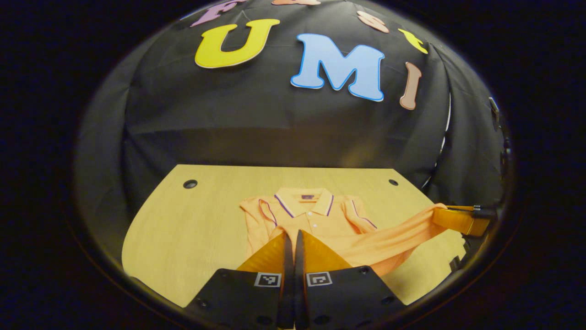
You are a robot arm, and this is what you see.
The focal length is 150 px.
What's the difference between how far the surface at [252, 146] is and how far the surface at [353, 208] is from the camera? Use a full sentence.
The camera's distance to the surface at [252, 146] is greater than its distance to the surface at [353, 208] by 7 inches.
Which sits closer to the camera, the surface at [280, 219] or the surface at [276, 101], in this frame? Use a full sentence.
Of the surface at [280, 219] and the surface at [276, 101], the lower depth value goes to the surface at [280, 219].
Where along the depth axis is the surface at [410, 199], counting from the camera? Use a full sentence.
The depth of the surface at [410, 199] is 18 inches.
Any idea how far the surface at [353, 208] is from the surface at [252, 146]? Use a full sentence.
As the crow flies, the surface at [353, 208] to the surface at [252, 146] is 17 inches.
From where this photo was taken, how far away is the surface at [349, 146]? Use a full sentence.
The surface at [349, 146] lies at roughly 24 inches from the camera.
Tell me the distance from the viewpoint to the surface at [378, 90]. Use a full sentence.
The surface at [378, 90] has a depth from the camera of 18 inches.
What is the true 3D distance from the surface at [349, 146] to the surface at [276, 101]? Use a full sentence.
The vector from the surface at [349, 146] to the surface at [276, 101] has a length of 15 inches.
